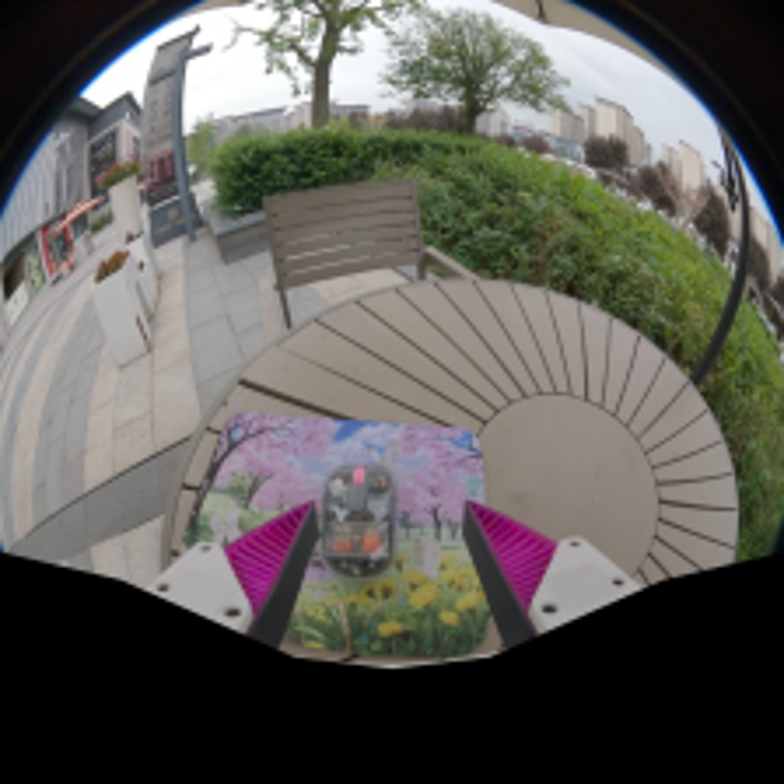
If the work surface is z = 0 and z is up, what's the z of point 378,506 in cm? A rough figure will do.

3 centimetres

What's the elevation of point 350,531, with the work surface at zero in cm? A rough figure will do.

3 centimetres

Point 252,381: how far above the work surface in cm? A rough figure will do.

0 centimetres

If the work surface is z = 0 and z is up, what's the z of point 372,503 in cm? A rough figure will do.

3 centimetres

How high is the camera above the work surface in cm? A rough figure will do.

25 centimetres

